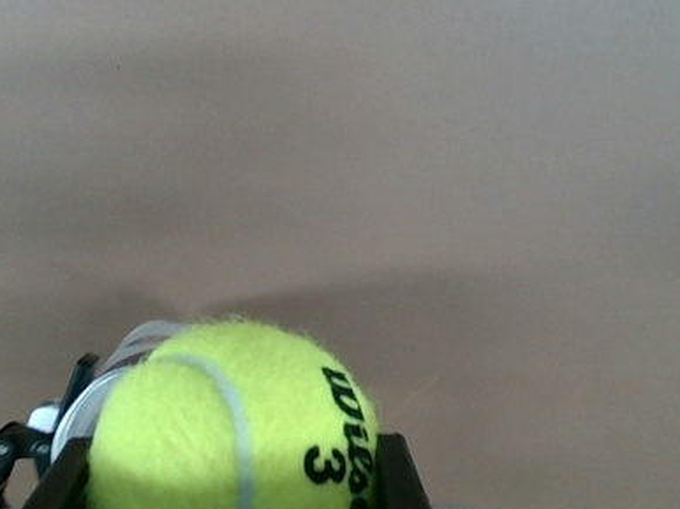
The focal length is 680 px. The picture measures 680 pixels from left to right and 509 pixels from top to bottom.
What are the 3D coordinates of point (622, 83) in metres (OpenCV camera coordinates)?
(0.186, -0.114, 0.461)

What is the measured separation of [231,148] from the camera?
1.603 feet

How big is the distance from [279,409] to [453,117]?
0.376 meters

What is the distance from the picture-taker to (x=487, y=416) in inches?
22.02

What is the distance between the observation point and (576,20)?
1.467 ft

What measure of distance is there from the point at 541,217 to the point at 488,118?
82 mm

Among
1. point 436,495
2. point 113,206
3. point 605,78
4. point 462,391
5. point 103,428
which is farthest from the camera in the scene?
point 436,495

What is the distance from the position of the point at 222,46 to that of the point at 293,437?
38.6cm

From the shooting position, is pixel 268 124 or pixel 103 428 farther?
pixel 268 124

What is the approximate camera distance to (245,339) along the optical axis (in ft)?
0.471

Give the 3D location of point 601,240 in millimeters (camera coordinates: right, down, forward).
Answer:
(185, -11, 501)

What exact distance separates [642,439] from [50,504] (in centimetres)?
53.2

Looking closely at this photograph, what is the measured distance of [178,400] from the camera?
129 millimetres

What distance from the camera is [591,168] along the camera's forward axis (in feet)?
1.583

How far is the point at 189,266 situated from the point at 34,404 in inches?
7.85

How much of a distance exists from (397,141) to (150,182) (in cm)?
18.5

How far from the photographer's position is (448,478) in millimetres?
583

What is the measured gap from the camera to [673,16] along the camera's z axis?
44.4 centimetres

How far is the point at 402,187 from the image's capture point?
0.493m

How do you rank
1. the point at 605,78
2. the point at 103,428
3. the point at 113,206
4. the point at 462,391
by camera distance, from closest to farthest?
the point at 103,428 < the point at 605,78 < the point at 113,206 < the point at 462,391

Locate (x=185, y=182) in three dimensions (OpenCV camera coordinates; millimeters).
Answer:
(-115, -54, 499)

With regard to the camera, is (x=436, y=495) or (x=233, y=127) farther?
(x=436, y=495)

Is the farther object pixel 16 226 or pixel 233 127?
pixel 16 226
